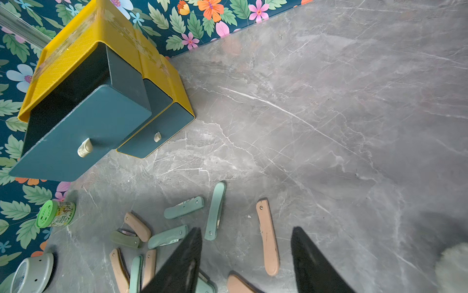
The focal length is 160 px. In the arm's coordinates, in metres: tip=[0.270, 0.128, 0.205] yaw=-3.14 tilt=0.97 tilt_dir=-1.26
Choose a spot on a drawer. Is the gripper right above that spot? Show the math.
Drawer: pixel (76, 58)
Where the gripper would land: (293, 230)
Error right in the image ≈ -0.249 m
Error up in the image ≈ 0.210 m
Image right, in the arm's axes = (cos(yaw), sin(yaw)) = (cos(-3.14), sin(-3.14)) = (-1.000, -0.002)
Image up, in the arm's axes = (-sin(yaw), cos(yaw)) = (0.002, -1.000)
Move = error right × image right + error up × image up = -0.249 × (-1.000, -0.002) + 0.210 × (0.002, -1.000) = (0.249, -0.210) m
Target = tip + move = (0.270, 0.128) + (0.249, -0.210) = (0.519, -0.082) m
Distance to move = √(0.249² + (-0.210)²) = 0.326 m
Lined up (within 0.02 m)? 0.326 ≥ 0.02, so no
